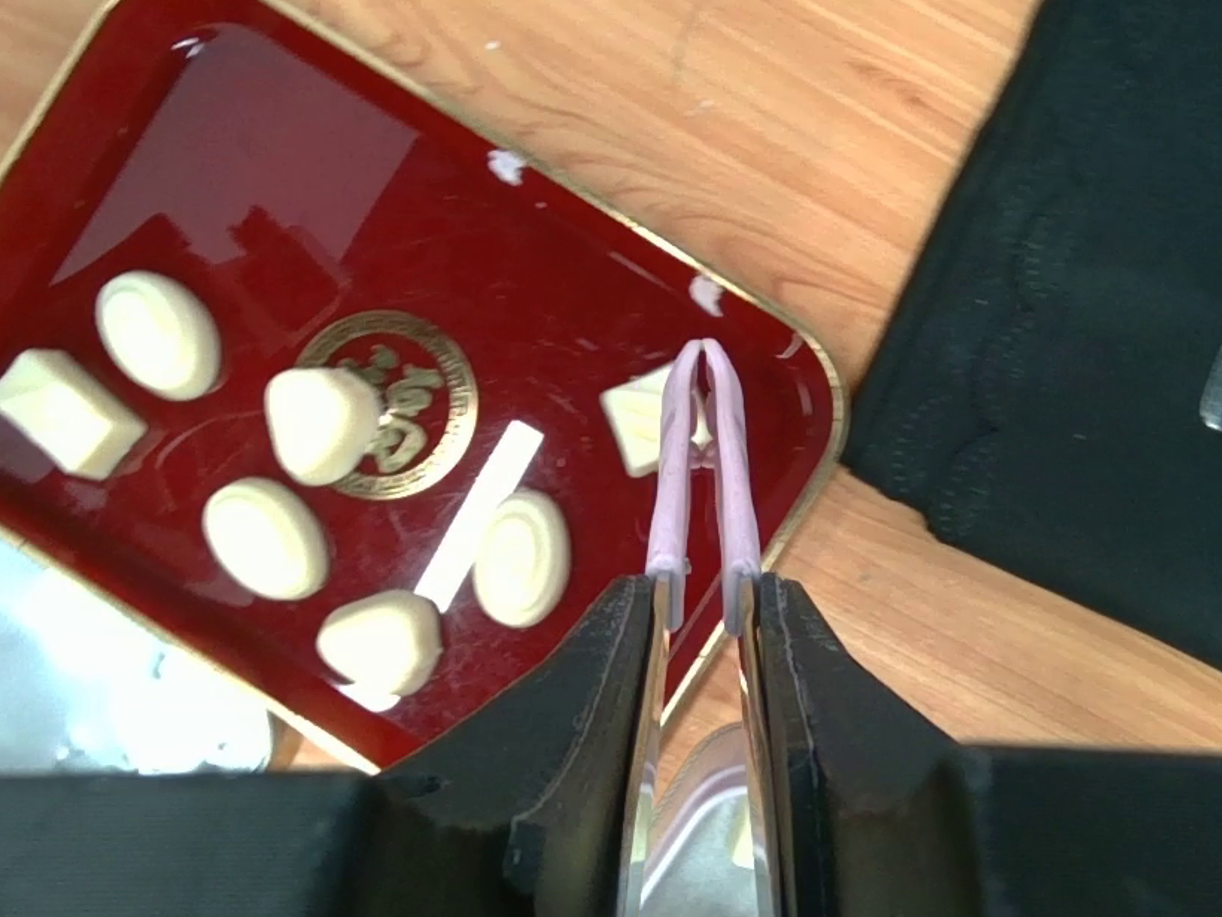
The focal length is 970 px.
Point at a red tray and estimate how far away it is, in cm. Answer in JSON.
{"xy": [237, 163], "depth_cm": 28.3}
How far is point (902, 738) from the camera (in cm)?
8.5
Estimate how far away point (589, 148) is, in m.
0.284
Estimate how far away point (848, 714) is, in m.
0.091
